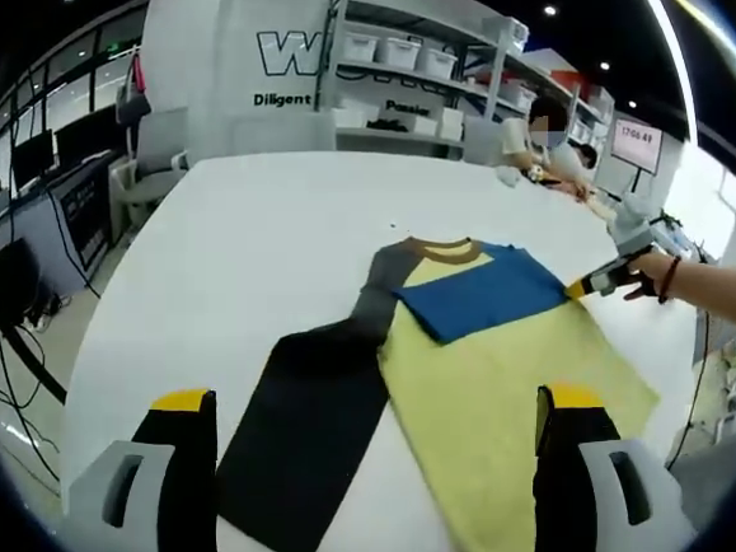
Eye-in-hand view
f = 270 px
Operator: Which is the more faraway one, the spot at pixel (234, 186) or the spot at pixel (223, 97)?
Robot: the spot at pixel (223, 97)
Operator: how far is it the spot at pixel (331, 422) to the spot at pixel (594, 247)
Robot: about 32.4 inches
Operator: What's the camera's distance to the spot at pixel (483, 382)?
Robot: about 9.3 inches
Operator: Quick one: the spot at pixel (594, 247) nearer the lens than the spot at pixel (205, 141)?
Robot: yes
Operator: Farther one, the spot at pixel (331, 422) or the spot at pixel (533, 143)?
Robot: the spot at pixel (533, 143)
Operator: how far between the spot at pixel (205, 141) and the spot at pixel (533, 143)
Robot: about 96.4 inches
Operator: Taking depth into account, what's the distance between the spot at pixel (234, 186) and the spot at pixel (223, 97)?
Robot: about 80.1 inches
